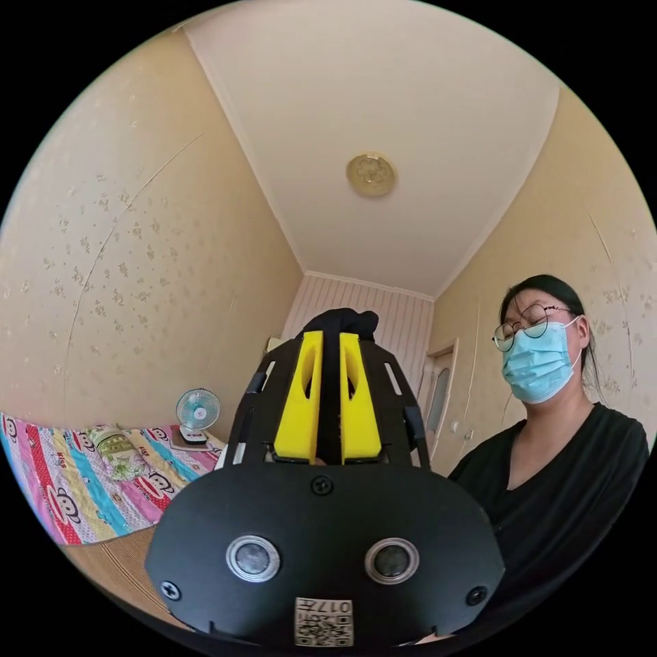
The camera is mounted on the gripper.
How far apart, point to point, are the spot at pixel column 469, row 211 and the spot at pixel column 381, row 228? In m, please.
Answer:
About 1.142 meters apart.
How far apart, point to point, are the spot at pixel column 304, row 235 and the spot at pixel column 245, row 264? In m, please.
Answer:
About 1.157 meters apart.
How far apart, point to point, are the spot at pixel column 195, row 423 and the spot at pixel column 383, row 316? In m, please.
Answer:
About 3.118 meters apart.
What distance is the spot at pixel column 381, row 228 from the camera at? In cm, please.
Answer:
The spot at pixel column 381, row 228 sits about 227.8 centimeters away.
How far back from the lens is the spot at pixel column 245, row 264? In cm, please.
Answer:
I'd say 218.9 centimeters.
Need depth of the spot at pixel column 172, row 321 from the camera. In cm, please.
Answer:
I'd say 137.3 centimeters.
